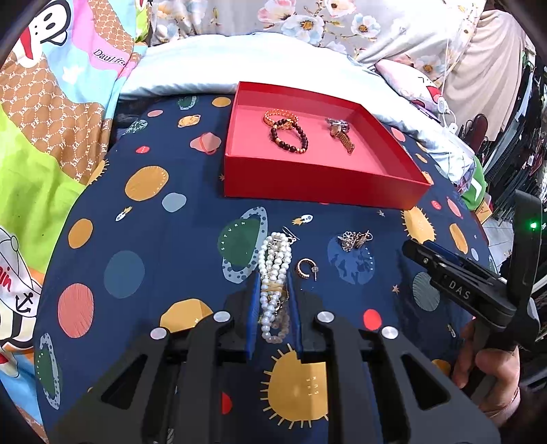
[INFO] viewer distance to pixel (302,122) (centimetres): 33
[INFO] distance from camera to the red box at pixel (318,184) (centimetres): 19
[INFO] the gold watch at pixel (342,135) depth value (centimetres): 32
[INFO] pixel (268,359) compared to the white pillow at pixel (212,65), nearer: pixel (268,359)
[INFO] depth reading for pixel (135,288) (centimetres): 13
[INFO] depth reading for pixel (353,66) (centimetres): 85
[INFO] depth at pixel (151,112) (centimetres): 30
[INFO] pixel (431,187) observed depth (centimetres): 31
